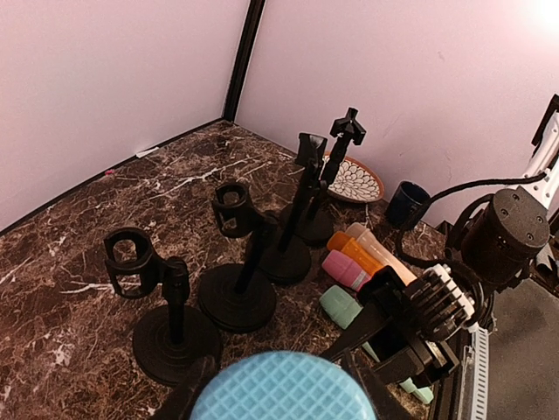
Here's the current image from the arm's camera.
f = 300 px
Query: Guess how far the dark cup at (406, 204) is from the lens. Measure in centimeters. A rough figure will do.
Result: 63 centimetres, roughly.
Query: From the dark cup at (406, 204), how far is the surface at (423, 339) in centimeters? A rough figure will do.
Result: It comes to 50 centimetres.
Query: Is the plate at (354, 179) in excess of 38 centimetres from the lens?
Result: yes
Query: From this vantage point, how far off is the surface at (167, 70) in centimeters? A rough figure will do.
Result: It's 59 centimetres away.
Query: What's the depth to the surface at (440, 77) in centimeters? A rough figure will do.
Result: The surface at (440, 77) sits about 59 centimetres away.
